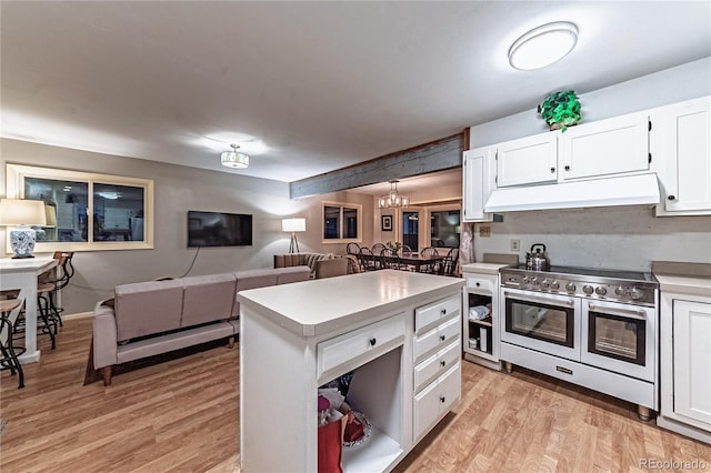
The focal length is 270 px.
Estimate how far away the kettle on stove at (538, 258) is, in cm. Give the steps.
Edge pixels: (538, 242), (538, 271)
Real span ≈ 25.5 cm
Span in pixels = 271 - 242 = 29 px
Depth = focal length * real span / span in pixels = 270 * 25.5 / 29 = 237.4 cm
